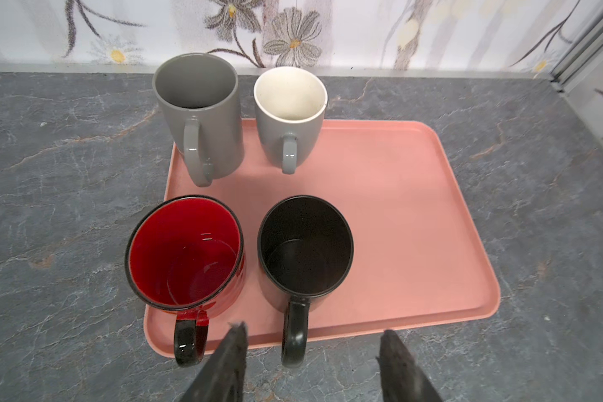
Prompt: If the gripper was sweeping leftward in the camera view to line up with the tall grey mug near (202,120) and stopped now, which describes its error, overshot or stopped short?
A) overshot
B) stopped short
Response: B

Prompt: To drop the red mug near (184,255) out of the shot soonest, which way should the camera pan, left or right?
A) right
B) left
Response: A

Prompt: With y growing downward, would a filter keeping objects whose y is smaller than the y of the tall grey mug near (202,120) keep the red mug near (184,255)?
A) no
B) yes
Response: A

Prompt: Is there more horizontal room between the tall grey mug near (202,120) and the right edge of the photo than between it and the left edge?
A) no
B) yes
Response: B

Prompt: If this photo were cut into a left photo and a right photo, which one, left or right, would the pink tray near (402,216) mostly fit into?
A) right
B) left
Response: A

